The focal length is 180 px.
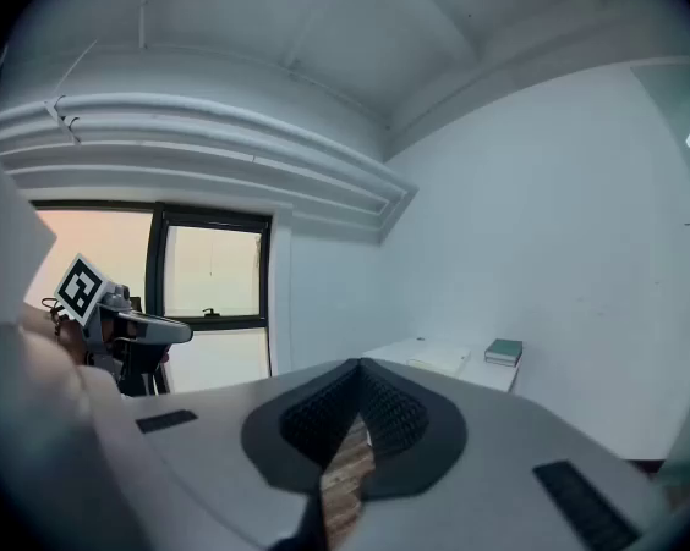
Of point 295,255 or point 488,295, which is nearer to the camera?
point 488,295

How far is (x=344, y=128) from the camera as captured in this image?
1.603 meters

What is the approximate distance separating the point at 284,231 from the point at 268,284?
0.464 m

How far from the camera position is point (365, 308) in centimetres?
176.5

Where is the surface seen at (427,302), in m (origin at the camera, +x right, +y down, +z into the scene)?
(0.668, 0.225, 1.416)

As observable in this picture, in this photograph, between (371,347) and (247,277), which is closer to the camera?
(247,277)

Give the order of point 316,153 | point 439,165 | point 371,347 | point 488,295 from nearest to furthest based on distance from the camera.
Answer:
1. point 488,295
2. point 316,153
3. point 439,165
4. point 371,347

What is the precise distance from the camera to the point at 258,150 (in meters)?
0.990

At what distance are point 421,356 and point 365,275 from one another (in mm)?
1008

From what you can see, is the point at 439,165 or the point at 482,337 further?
the point at 439,165

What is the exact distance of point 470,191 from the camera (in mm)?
1081

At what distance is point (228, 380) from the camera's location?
136.5 centimetres

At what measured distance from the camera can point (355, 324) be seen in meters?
1.702

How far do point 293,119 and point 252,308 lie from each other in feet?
5.627

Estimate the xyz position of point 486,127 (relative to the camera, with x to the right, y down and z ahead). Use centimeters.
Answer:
(102.4, -108.4, 89.8)

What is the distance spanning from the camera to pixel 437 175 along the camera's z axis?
1.297m

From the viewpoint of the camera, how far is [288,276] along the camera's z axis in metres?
1.371

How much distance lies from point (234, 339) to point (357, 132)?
7.767ft

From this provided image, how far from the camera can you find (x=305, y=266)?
57.73 inches

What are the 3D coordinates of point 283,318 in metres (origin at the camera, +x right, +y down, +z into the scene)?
(-0.461, 0.320, 1.345)

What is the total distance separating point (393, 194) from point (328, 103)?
1.237 metres

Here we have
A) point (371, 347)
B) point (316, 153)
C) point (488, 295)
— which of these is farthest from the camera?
point (371, 347)

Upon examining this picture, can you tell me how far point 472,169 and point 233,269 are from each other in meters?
2.029
